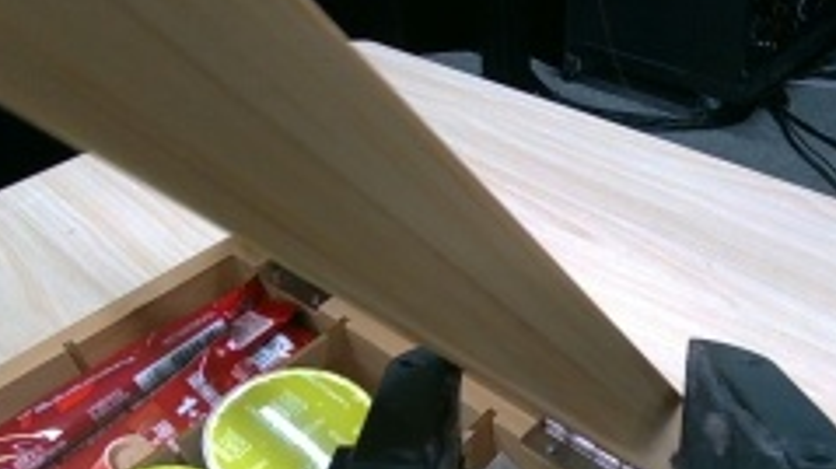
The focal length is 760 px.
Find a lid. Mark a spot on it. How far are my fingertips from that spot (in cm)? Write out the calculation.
Where the fingertips would meet: at (566, 393), depth ≈ 11.2 cm
Lid: at (194, 78), depth ≈ 4.8 cm
Forward = object depth - fingertip depth = 4.8 - 11.2 = -6.4 cm
Right of the fingertips ≈ -2.8 cm
Down from the fingertips ≈ -2.4 cm
Straight-line distance = sqrt(forward^2 + right^2 + down^2) = sqrt((-6.4)^2 + (-2.8)^2 + (-2.4)^2) = 7.4 cm
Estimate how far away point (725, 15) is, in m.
1.576
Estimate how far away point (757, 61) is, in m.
1.701
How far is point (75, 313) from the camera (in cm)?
40.1
